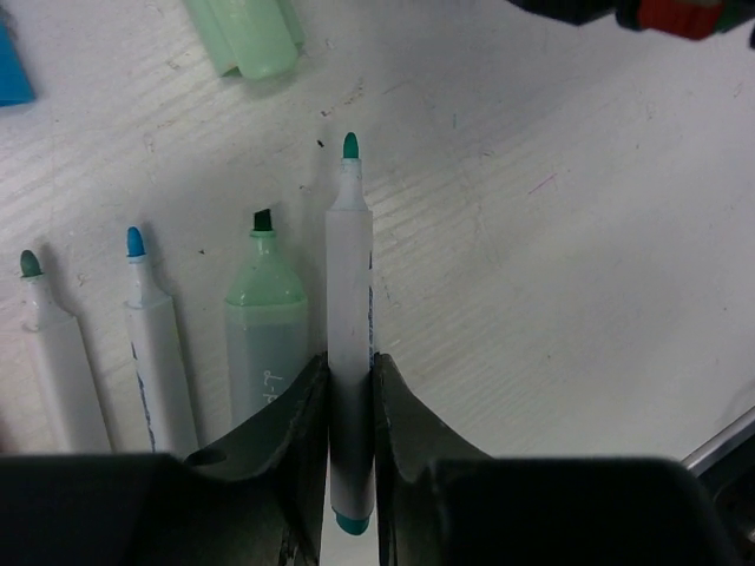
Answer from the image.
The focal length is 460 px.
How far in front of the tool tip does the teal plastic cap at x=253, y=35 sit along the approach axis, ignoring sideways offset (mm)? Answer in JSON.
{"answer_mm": 35}
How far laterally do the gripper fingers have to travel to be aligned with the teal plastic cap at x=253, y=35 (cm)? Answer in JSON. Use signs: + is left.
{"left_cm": 2.2}
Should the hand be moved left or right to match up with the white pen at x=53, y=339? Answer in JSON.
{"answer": "left"}
